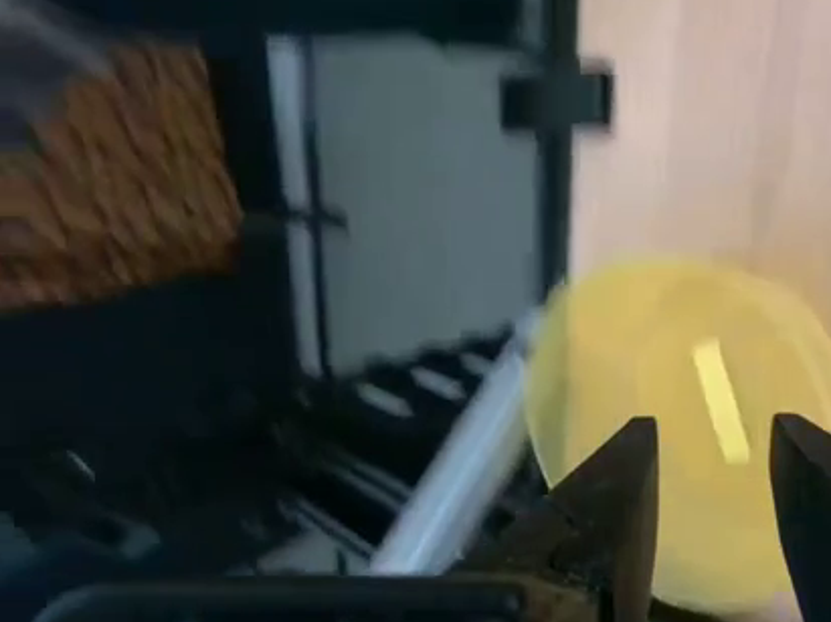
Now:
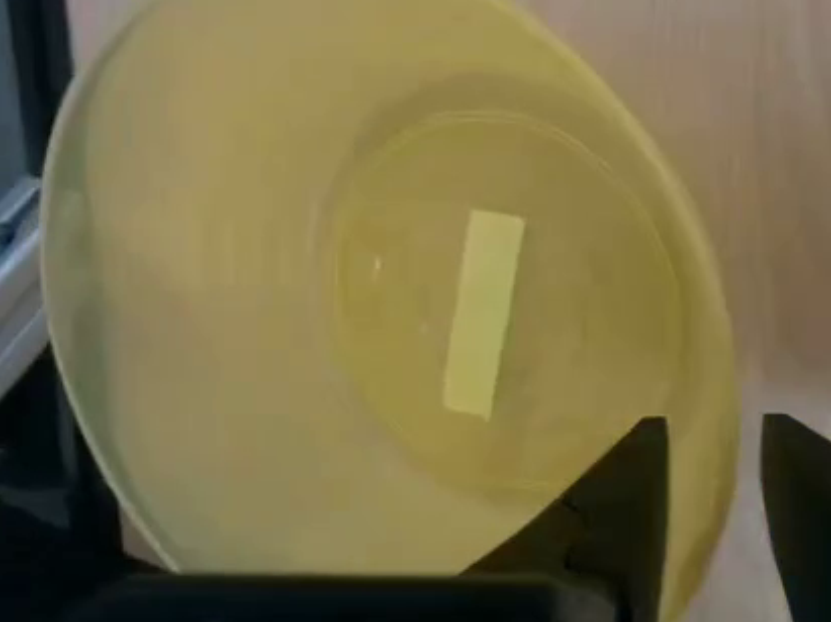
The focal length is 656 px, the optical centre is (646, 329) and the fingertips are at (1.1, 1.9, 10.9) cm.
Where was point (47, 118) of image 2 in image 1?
[546, 284]
